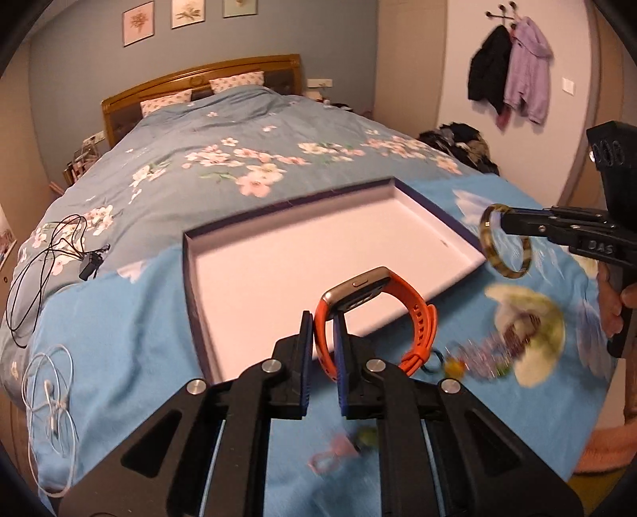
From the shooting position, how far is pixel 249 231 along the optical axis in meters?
0.28

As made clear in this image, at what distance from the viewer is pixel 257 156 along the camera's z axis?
649mm

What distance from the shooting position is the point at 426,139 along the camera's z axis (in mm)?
1536

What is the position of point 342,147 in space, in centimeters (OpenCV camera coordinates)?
(7.7, -38.8, 81.1)

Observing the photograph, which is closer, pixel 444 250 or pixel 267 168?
pixel 444 250

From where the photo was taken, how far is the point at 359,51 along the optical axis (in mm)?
1797

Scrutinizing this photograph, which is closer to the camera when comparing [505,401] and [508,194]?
[505,401]

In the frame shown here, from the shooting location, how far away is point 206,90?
1475mm

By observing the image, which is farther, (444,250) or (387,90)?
(387,90)

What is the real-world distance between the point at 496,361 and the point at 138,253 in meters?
0.53

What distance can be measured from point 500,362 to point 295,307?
197mm

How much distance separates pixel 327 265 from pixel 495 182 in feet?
1.58

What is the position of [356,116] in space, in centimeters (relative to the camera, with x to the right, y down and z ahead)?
(18.6, -75.0, 115.3)

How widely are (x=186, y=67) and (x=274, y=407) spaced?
7.634ft

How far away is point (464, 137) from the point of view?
134.1 cm

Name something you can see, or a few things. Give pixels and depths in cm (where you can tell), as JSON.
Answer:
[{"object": "orange watch", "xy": [414, 314], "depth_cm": 13.4}, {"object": "beaded bracelets", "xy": [490, 354]}, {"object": "dark-walled tray", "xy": [191, 278], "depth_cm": 21.3}]

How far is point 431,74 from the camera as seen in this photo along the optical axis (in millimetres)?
1457

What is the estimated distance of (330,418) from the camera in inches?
5.72
